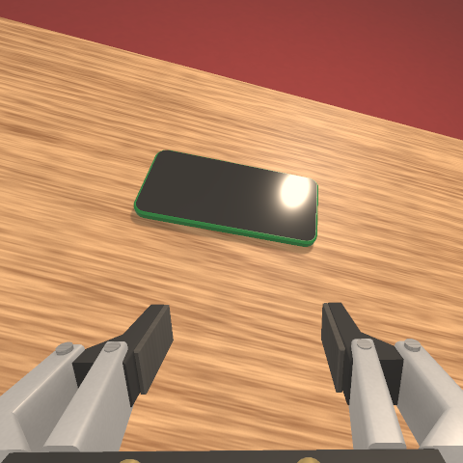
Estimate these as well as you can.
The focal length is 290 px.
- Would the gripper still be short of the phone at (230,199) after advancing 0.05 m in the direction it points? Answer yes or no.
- Yes.
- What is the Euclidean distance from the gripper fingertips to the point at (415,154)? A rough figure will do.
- 0.28 m.
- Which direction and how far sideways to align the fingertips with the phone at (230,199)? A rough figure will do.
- 0.02 m left.
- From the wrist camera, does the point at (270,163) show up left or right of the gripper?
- Right.
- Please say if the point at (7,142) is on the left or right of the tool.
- Left.
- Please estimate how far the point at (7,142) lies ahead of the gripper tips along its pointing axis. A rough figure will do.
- 0.14 m.
